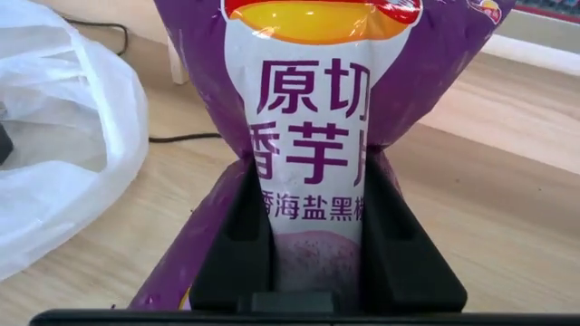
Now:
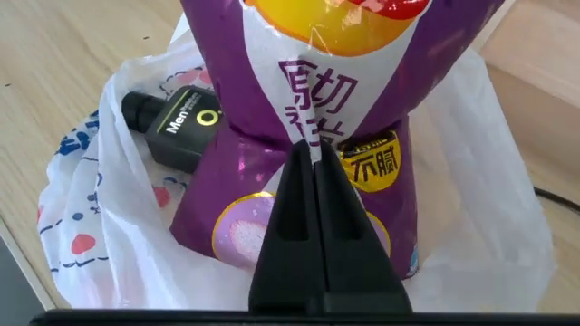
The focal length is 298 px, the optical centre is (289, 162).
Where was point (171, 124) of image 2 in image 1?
out of view
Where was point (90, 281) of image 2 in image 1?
out of view
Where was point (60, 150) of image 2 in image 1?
out of view
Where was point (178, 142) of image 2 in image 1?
out of view
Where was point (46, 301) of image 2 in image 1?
out of view
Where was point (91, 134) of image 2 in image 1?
out of view
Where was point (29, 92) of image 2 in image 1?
out of view
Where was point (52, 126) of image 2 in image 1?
out of view
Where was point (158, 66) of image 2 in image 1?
out of view
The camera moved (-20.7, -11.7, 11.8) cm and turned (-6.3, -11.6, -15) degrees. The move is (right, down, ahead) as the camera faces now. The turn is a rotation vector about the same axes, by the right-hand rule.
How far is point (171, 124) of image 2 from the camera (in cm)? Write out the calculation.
In image 1: out of view, so can't triangulate
Depth ≈ 21.7 cm
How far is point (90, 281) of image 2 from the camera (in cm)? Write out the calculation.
In image 1: out of view, so can't triangulate
Depth ≈ 14.1 cm
